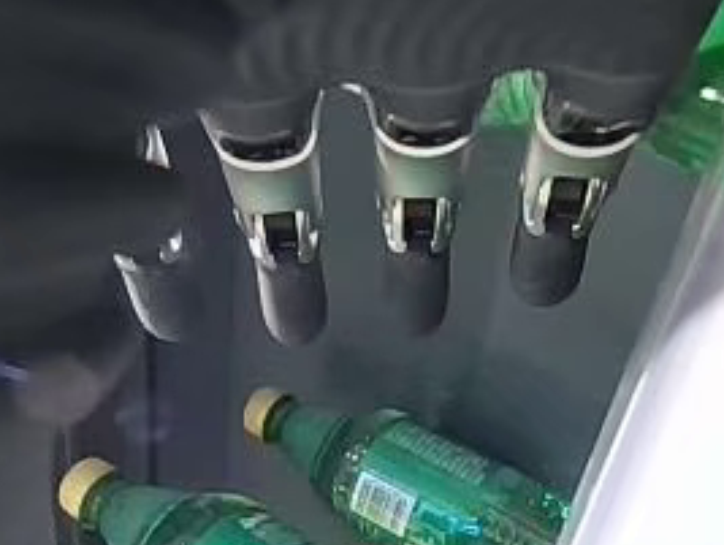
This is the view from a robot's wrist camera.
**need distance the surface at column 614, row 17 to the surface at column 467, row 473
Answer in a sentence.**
The estimated distance from the surface at column 467, row 473 to the surface at column 614, row 17 is 284 millimeters.

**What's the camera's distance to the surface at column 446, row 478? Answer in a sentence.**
Looking through the camera, the surface at column 446, row 478 is about 341 millimeters away.

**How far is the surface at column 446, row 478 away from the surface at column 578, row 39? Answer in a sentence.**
The distance separating the surface at column 446, row 478 and the surface at column 578, row 39 is roughly 281 millimeters.

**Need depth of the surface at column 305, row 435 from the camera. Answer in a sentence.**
The picture puts the surface at column 305, row 435 at a depth of 373 millimeters.

